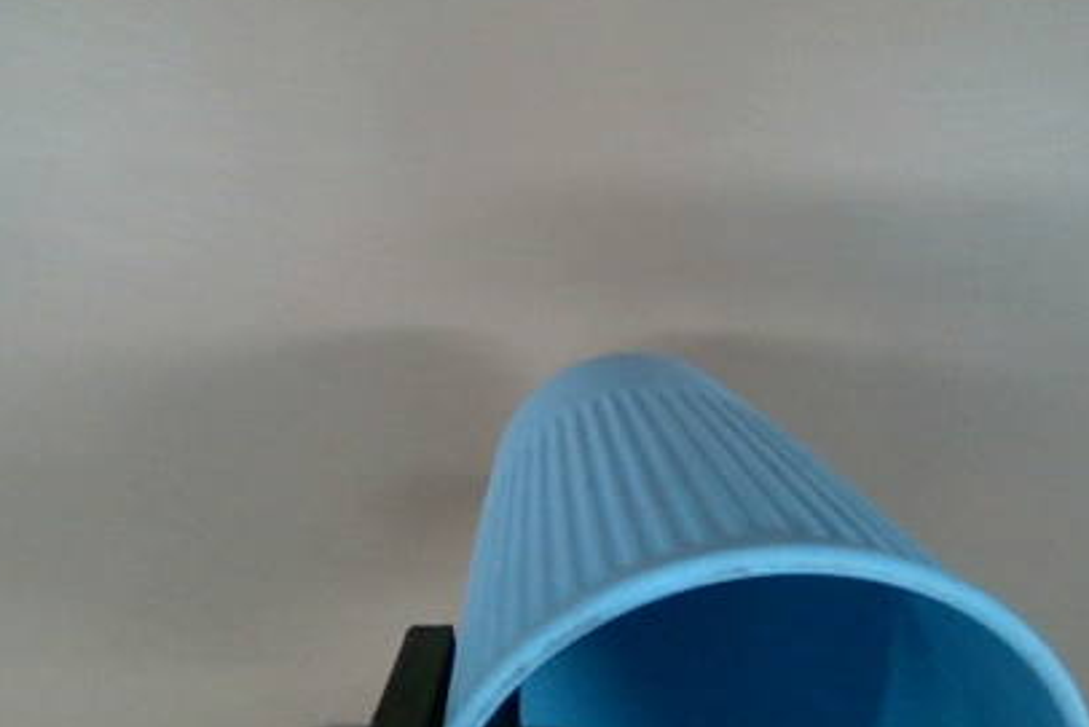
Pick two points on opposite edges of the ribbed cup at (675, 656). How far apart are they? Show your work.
Physical span: about 7.3 cm
Opposite edges: (458, 661), (1051, 650)
Apparent span = sqrt((1051 - 458)^2 + (661 - 650)^2) = 593 px
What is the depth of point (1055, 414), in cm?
28.8
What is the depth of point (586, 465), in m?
0.170
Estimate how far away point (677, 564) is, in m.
0.123
